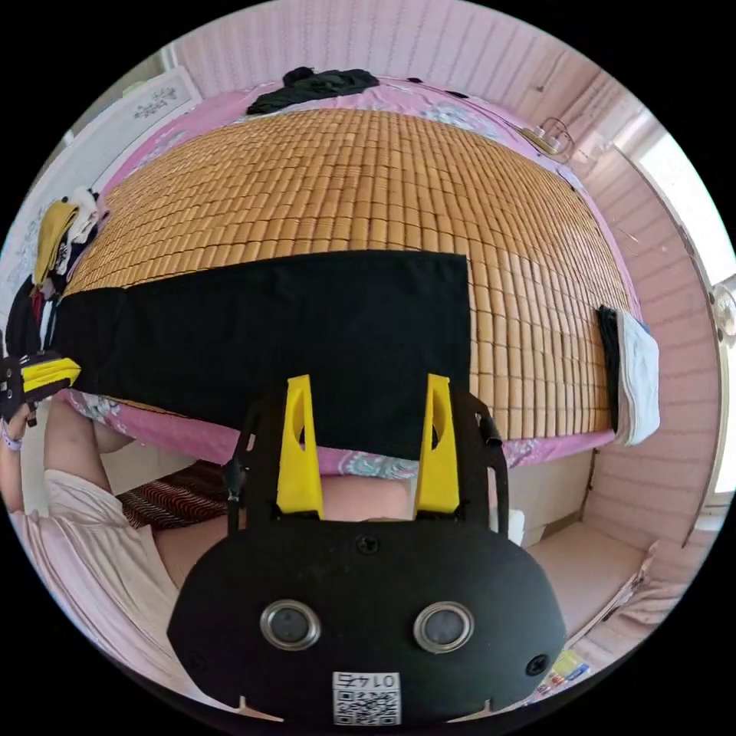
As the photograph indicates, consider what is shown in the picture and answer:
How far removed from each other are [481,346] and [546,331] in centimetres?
12.7

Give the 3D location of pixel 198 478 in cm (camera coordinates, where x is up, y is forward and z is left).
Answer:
(-27.2, 42.1, 45.0)

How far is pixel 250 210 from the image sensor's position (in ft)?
0.783

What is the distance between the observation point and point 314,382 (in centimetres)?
21.1

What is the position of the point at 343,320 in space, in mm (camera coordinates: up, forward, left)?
(57, 219, 26)

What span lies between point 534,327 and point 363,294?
0.238 metres

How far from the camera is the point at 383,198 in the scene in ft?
0.813

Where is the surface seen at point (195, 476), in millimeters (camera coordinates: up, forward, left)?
(-271, 426, 466)

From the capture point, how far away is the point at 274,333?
0.213m

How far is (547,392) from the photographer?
232 millimetres

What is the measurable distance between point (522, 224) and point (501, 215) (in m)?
0.048

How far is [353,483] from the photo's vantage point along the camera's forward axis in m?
0.220

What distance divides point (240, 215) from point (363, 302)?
0.251 metres

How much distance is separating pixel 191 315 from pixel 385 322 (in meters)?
0.241

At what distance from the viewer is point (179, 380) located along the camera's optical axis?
0.196m

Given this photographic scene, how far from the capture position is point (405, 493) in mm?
233

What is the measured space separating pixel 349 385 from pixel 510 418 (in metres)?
0.195

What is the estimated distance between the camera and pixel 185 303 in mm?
210
